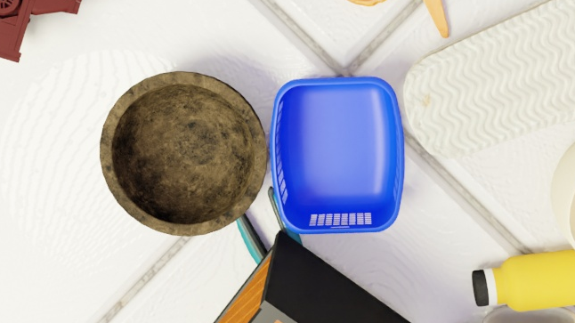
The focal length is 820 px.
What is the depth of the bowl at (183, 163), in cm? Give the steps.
Opposite edges: (99, 153), (267, 153)
Actual size ≈ 12.6 cm
Apparent size = 267 − 99 = 168 px
Depth = focal length × actual size ÷ apparent size = 820 × 12.6 ÷ 168 = 61.5 cm
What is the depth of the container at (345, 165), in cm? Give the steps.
Opposite edges: (337, 77), (337, 233)
Actual size ≈ 11.7 cm
Apparent size = 233 − 77 = 156 px
Depth = focal length × actual size ÷ apparent size = 820 × 11.7 ÷ 156 = 61.5 cm
